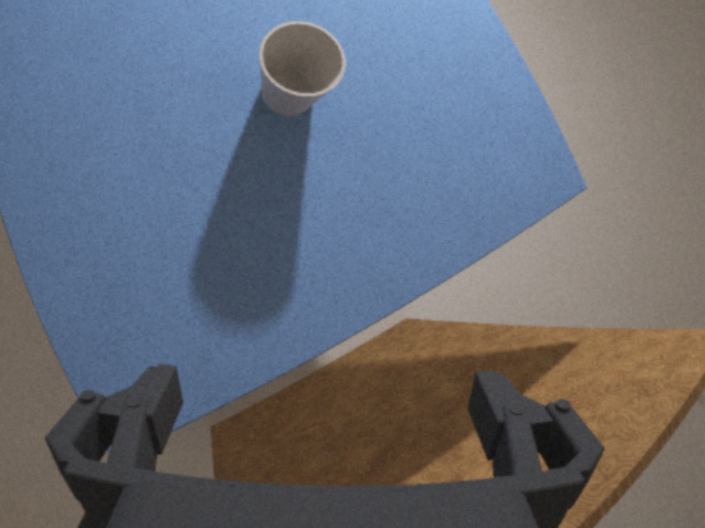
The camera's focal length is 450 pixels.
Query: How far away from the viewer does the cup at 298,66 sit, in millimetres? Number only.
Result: 451
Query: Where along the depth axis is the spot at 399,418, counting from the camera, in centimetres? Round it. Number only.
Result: 78
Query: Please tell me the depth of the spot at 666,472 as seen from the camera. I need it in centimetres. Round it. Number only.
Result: 191
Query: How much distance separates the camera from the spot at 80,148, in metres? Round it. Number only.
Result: 0.38
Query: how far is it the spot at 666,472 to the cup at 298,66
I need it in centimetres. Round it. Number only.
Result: 271
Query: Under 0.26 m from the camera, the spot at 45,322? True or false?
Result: false
